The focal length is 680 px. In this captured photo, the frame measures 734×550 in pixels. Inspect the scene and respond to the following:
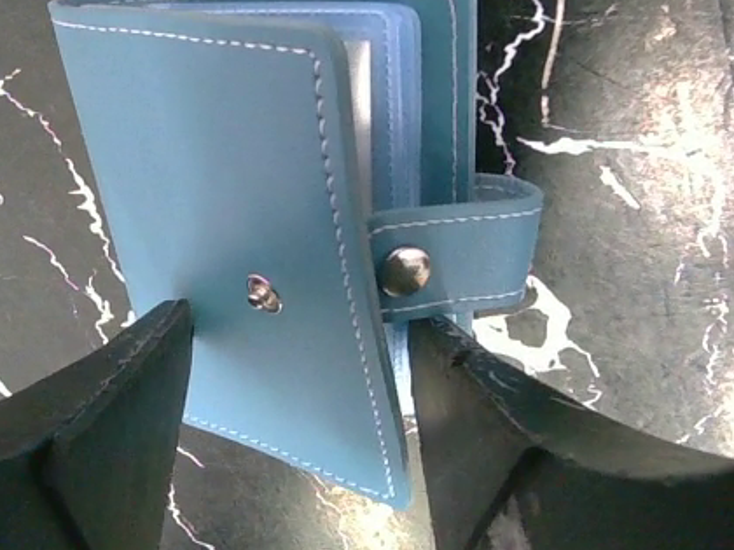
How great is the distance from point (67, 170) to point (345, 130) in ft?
0.309

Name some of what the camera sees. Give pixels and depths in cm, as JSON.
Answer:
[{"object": "snap strap", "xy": [453, 261], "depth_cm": 12.1}, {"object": "card holder", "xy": [271, 205], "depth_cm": 11.0}, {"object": "inner leaves", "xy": [395, 100], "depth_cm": 12.0}]

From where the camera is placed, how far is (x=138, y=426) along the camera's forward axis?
0.315ft

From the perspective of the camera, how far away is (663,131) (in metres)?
0.130

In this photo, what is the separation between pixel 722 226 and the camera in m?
0.137

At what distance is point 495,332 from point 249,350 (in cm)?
5.9

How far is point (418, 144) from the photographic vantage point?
12.5cm

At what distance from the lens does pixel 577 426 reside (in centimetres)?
8.5

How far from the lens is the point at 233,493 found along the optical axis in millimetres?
210

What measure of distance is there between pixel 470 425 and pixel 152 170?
0.071 m

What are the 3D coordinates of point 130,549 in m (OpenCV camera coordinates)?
(-0.033, 0.038, 0.093)

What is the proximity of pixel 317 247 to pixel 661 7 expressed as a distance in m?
0.072

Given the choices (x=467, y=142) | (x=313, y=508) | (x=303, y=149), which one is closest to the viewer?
(x=303, y=149)

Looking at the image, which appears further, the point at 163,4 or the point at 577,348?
the point at 577,348

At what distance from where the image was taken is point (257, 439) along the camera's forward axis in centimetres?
14.8

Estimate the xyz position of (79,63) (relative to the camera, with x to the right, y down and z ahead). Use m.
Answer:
(-0.052, -0.038, 0.116)

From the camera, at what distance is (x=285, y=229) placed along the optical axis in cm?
11.1

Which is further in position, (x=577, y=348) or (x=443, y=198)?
(x=577, y=348)
